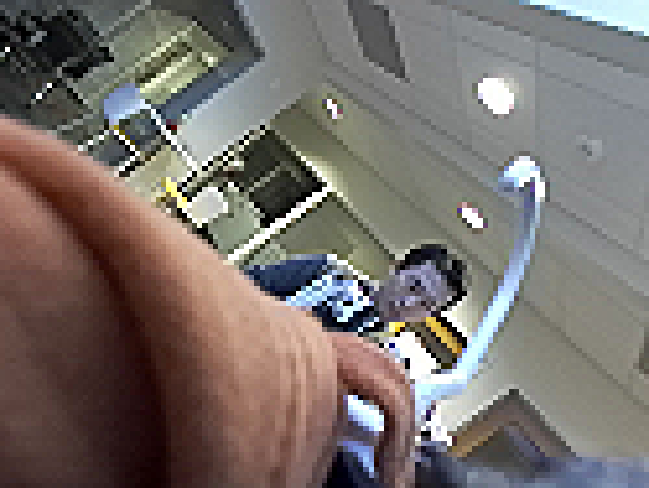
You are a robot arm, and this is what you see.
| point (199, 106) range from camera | 12.4 feet |
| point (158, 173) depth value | 13.0 feet |
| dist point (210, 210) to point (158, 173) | 1.9 feet |
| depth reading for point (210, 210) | 12.8 feet |
